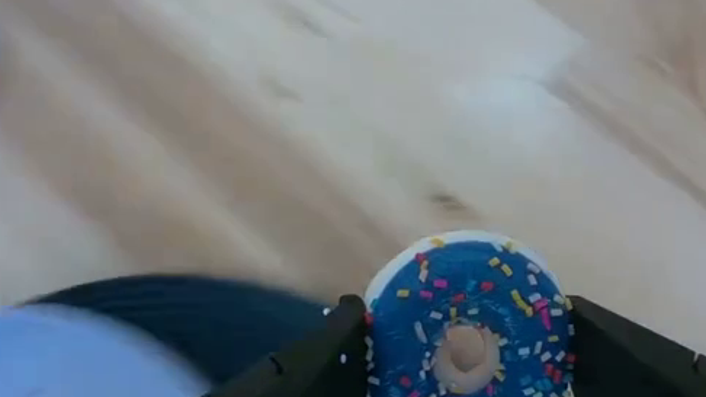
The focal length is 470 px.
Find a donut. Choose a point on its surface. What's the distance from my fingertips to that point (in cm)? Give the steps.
Where the fingertips would meet: pixel (465, 312), depth ≈ 10.9 cm
Donut: pixel (472, 330), depth ≈ 9.1 cm
Forward = object depth - fingertip depth = 9.1 - 10.9 = -1.8 cm
Right of the fingertips ≈ 0.0 cm
Down from the fingertips ≈ 0.1 cm
Total distance = √(forward² + right² + down²) = √((-1.8)² + 0.0² + 0.1²) = 1.8 cm
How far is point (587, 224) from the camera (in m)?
0.16
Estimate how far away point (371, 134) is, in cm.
17.1
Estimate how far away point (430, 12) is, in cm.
16.7
